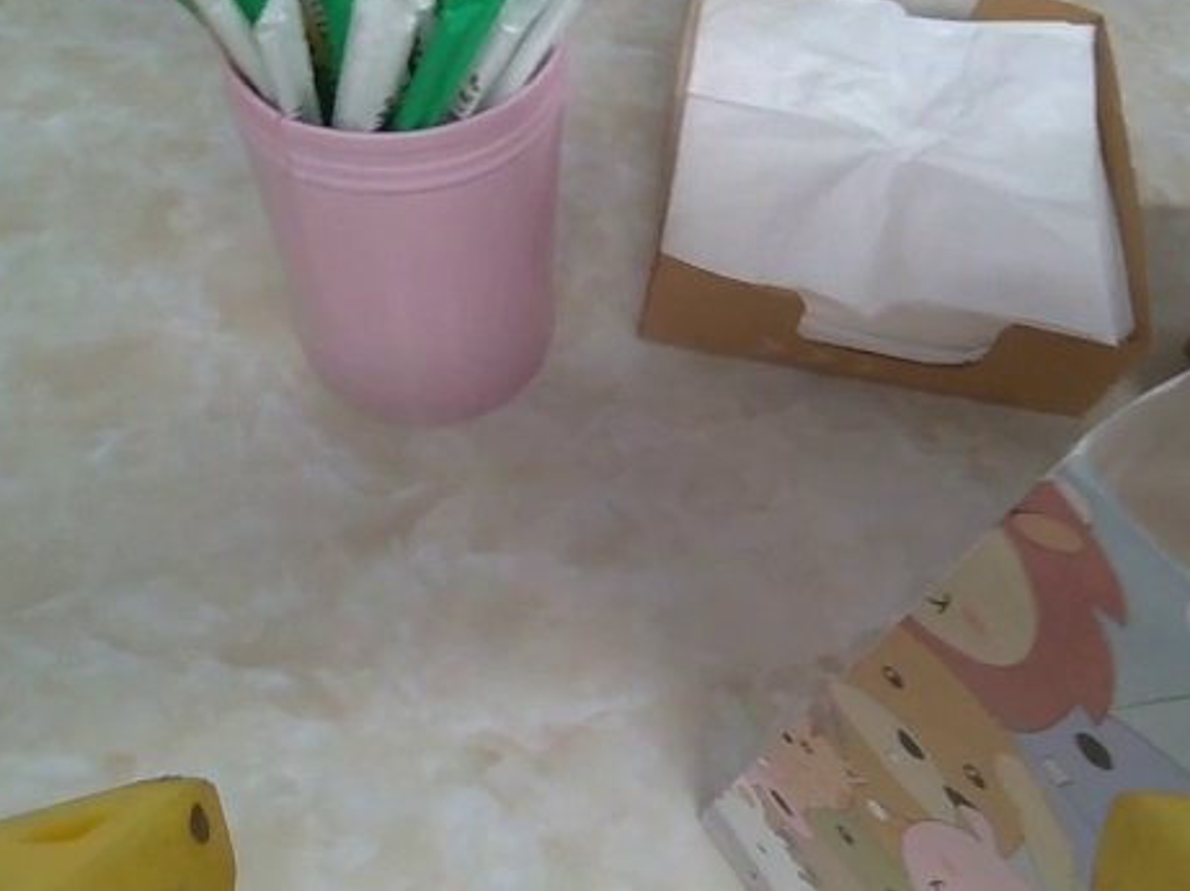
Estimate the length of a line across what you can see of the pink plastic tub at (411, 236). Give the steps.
Physical span ≈ 9.2 cm
Opposite edges: (282, 253), (552, 235)
Span in pixels = √((552 − 282)² + (253 − 235)²) = 271 px
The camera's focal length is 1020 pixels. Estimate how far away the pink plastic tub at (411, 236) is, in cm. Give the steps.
Distance = focal length × physical span / span in pixels = 1020 × 9.2 / 271 = 34.6 cm
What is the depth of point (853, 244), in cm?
42.7
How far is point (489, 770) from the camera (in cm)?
35.4
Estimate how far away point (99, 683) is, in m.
0.352
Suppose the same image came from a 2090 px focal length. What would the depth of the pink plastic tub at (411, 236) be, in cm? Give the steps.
Distance = focal length × physical span / span in pixels = 2090 × 9.2 / 271 = 71.0 cm
